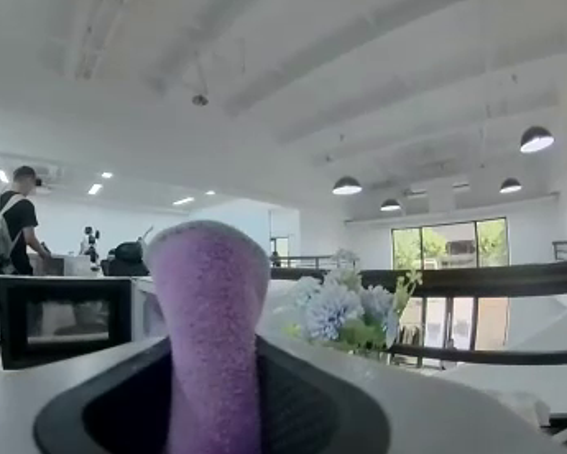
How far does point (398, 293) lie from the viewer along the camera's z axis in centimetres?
27.4

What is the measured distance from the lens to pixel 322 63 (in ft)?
9.990

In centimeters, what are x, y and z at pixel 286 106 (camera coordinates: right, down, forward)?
(13.3, -214.0, 418.7)

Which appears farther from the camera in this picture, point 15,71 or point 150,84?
point 150,84

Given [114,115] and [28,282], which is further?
[114,115]

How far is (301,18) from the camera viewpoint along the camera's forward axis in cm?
240.8

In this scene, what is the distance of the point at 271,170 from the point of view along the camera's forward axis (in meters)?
5.126

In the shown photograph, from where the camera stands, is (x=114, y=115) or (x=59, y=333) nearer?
(x=59, y=333)

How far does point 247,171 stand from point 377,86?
2715mm

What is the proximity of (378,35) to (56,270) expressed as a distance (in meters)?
4.376

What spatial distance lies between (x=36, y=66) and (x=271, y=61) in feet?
10.641

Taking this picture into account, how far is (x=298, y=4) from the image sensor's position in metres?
2.189

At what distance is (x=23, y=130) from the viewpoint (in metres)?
1.725

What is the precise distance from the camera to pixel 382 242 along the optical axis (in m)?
7.103

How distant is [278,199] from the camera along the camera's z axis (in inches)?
206.81

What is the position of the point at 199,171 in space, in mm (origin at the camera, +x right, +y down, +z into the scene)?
(-1350, -915, 3812)

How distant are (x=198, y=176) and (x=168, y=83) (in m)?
1.557

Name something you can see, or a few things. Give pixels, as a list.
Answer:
- cloth (206, 342)
